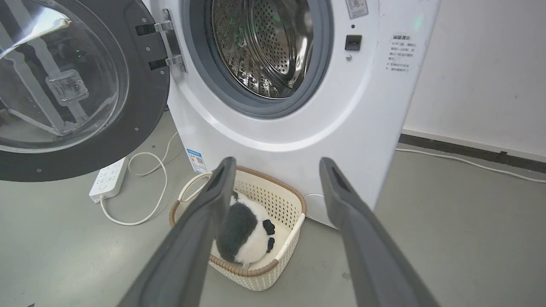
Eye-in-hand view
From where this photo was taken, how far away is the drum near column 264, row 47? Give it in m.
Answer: 0.761
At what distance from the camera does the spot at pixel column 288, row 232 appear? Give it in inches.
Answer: 22.4
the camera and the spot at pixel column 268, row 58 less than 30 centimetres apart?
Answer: no
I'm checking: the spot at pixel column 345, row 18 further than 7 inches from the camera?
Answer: yes
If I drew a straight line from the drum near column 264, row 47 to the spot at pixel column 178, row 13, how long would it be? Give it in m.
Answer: 0.371
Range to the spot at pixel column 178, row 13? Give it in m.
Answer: 0.445
